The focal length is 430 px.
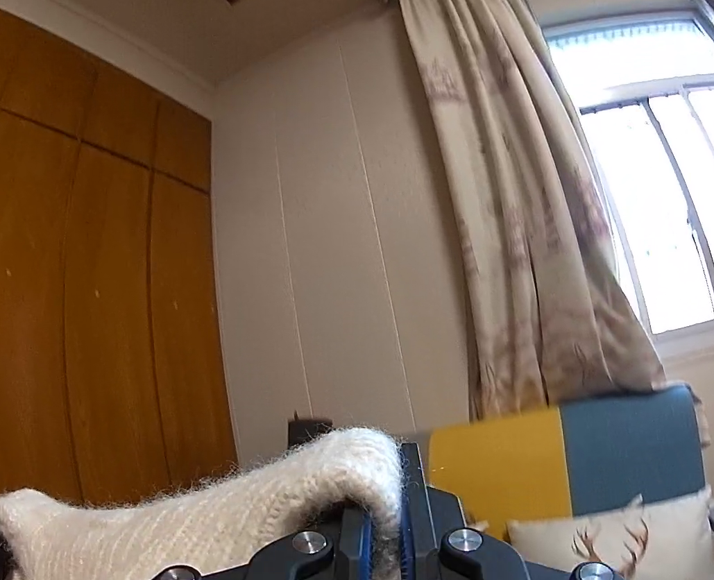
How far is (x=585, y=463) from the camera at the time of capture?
879mm

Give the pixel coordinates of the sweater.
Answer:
(192,530)

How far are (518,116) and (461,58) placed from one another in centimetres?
38.2

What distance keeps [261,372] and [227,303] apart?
0.361m

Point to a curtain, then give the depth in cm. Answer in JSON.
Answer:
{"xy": [518, 218], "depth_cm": 116.8}

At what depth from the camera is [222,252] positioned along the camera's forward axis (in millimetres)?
1894

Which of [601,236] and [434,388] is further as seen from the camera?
[434,388]

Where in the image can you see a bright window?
[706,190]

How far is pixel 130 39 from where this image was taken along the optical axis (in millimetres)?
1626

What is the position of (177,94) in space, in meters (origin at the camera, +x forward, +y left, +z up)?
(1.911, 0.925, 1.035)

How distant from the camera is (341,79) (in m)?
1.777

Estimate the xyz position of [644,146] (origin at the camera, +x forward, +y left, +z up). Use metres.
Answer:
(1.225, -1.014, 0.557)

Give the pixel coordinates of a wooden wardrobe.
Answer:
(5, 273)

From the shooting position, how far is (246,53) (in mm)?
1988

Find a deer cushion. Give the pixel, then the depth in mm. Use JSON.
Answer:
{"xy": [615, 551], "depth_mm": 664}

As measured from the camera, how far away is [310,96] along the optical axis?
1.840 m

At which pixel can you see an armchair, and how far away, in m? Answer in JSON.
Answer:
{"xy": [608, 461], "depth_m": 0.853}

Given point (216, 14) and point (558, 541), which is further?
point (216, 14)

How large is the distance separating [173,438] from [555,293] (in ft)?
4.446

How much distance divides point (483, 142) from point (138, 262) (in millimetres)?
1306

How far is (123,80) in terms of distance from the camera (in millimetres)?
1577

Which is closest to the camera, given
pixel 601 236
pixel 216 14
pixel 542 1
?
pixel 601 236

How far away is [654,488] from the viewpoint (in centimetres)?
76.0
